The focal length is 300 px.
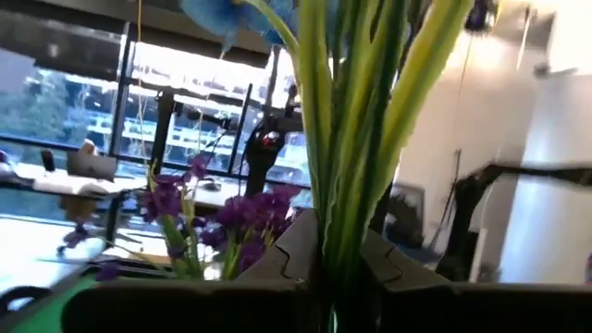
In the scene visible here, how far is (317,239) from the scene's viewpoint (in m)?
0.078

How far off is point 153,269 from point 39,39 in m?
3.179

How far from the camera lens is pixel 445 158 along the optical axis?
11.014 feet

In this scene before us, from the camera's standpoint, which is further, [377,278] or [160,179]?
[160,179]

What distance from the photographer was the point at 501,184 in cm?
307.0

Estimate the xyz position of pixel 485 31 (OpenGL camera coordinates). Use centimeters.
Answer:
(178.7, 132.1, -284.0)

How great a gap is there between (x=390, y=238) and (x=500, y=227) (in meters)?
1.191

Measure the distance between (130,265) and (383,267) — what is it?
887 mm

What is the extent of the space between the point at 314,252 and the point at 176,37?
3453 millimetres

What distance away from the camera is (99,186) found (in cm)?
181.3

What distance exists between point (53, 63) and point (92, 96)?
42.5 cm

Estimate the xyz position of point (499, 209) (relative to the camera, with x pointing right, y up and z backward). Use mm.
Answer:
(2053, -407, -3027)

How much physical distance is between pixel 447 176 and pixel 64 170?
3588mm

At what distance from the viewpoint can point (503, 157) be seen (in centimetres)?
325.3

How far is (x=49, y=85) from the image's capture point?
2822mm

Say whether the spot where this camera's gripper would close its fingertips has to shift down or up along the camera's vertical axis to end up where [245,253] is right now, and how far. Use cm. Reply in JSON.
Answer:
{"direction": "down", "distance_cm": 6.8}

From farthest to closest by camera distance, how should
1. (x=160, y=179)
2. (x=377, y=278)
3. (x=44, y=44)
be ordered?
1. (x=44, y=44)
2. (x=160, y=179)
3. (x=377, y=278)

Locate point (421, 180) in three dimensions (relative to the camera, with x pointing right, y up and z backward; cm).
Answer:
(138.6, -12.7, -337.9)

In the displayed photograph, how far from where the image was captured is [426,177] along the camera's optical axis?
132.89 inches

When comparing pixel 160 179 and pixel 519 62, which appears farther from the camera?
pixel 519 62

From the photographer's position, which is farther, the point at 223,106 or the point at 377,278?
the point at 223,106

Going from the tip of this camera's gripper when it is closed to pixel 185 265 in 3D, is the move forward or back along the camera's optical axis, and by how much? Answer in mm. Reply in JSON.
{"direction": "forward", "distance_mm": 256}

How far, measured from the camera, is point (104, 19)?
9.335ft

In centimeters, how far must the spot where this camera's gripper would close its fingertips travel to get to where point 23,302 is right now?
73.2

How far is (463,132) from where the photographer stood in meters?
3.301

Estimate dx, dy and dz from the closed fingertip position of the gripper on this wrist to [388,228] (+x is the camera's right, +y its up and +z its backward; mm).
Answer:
(825, -531, -2661)

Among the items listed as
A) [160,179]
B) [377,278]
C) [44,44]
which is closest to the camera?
[377,278]
